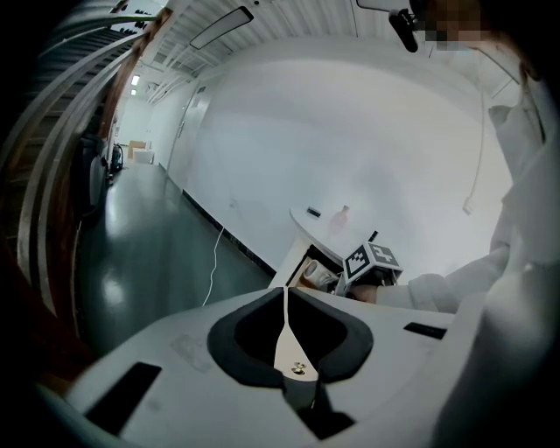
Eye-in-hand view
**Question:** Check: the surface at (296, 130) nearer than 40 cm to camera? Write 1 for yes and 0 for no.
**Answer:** 0

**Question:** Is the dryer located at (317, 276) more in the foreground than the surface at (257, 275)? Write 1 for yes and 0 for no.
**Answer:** 1

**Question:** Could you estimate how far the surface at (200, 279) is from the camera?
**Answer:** 81.6 cm.

